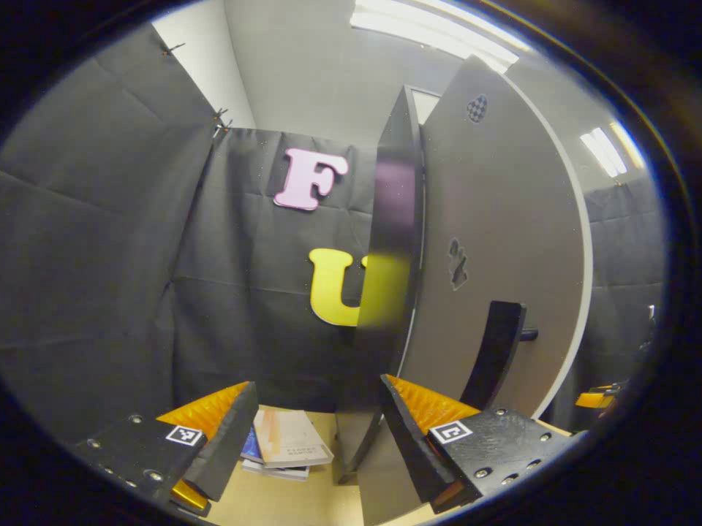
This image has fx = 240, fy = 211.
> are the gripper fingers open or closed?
The gripper fingers are open.
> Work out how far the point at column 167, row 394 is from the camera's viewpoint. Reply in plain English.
The depth at the point at column 167, row 394 is 57.7 cm.
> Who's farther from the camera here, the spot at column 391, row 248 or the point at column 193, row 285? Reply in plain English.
Ranking the spot at column 391, row 248 and the point at column 193, row 285 by depth, the farther comes out as the point at column 193, row 285.
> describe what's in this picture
A gripper with orange-lined fingers faces a grey door-like panel with a black handle, with black fabric, a pink F, a yellow U-shaped letter and a small stack of books behind it.
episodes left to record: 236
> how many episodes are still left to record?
There are 236 episodes left to record.
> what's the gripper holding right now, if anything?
Nothing, it's empty.
